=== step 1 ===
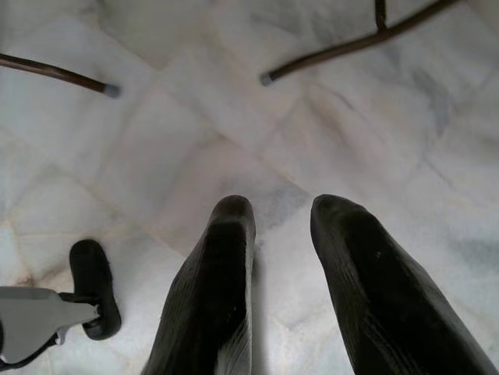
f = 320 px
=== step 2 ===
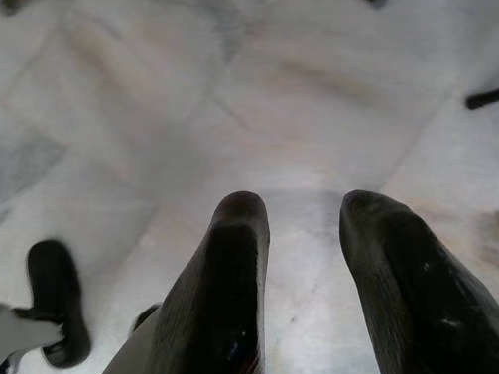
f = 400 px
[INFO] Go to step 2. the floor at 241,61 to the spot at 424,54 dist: 32 cm.
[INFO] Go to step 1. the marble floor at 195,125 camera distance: 68 cm.
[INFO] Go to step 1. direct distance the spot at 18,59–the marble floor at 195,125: 34 cm.
